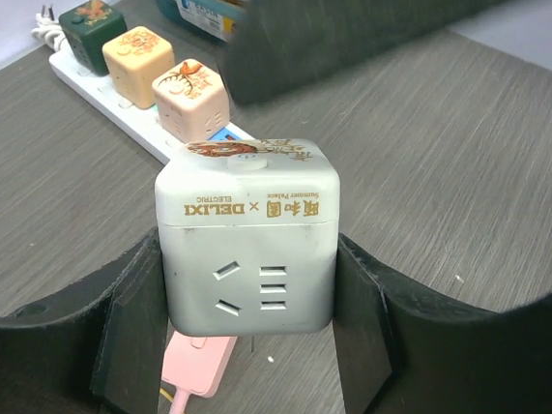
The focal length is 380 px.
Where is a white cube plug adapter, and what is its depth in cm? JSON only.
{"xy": [246, 209], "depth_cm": 11.0}
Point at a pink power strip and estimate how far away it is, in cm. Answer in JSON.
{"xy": [195, 361], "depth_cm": 27.9}
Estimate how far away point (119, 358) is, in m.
0.087
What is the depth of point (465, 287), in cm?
33.9
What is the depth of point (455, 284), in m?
0.340
